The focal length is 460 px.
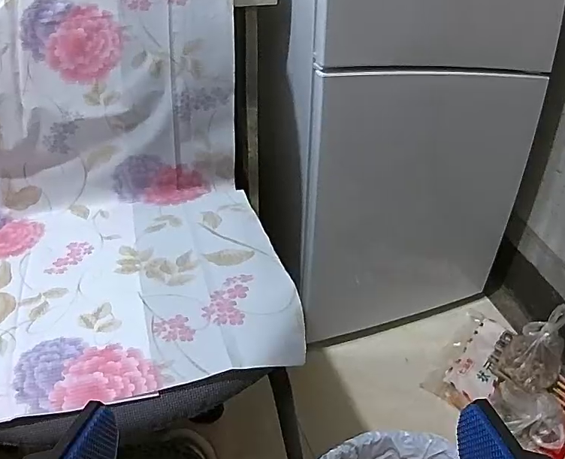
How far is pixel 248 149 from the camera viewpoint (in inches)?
32.80

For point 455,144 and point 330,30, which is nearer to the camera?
point 330,30

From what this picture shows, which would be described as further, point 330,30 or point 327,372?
point 327,372

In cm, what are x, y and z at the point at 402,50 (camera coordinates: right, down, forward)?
(17.7, -27.1, 64.3)

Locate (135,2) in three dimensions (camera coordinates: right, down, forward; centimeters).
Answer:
(-19.5, -31.0, 54.9)

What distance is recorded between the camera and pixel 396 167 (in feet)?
2.521

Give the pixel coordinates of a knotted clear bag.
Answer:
(533, 364)

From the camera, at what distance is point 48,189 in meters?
0.619

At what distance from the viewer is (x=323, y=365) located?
94.9 cm

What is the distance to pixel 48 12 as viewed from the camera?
1.711 ft

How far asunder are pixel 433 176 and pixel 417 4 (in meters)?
0.321

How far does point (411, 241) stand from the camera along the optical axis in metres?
0.894

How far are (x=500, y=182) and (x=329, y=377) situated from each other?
0.543 metres

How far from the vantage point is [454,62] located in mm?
681

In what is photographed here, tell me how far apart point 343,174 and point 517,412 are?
551 millimetres

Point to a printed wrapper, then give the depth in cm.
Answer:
(472, 360), 90.1 cm

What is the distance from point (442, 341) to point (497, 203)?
0.337 meters

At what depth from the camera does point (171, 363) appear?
395 millimetres

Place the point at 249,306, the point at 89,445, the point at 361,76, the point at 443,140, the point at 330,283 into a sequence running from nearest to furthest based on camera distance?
1. the point at 89,445
2. the point at 249,306
3. the point at 361,76
4. the point at 443,140
5. the point at 330,283
